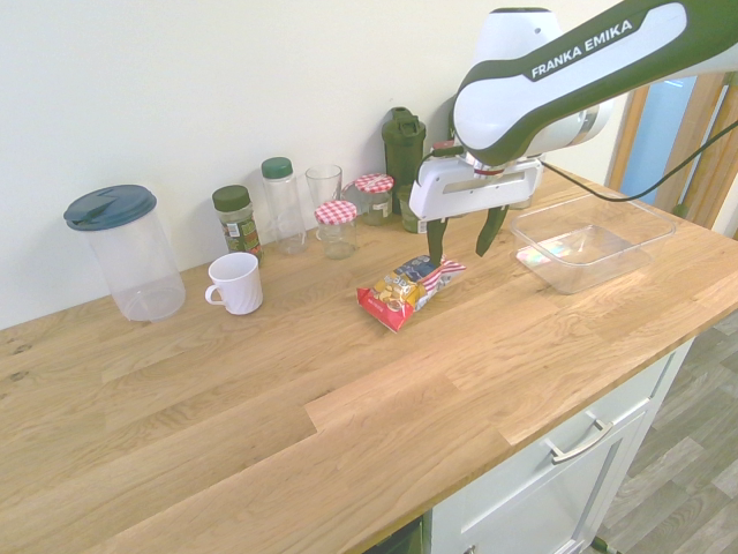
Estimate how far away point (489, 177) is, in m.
0.599
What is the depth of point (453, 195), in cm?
60.9
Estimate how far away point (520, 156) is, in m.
0.451
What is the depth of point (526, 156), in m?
0.461
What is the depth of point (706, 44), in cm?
29.5
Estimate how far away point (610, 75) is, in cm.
33.9
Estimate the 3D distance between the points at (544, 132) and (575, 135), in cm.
6.3
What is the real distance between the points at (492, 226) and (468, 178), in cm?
12.1
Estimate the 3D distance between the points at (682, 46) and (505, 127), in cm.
14.2
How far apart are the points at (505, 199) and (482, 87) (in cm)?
25.9
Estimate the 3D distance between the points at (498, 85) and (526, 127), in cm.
4.6
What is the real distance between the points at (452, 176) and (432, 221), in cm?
8.3
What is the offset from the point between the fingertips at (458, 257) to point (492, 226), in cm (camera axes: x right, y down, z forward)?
4.8, -4.7, -2.9
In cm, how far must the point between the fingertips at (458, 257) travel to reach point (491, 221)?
7.8
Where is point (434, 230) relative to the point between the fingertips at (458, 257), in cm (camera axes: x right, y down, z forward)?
-4.8, -3.8, -6.3
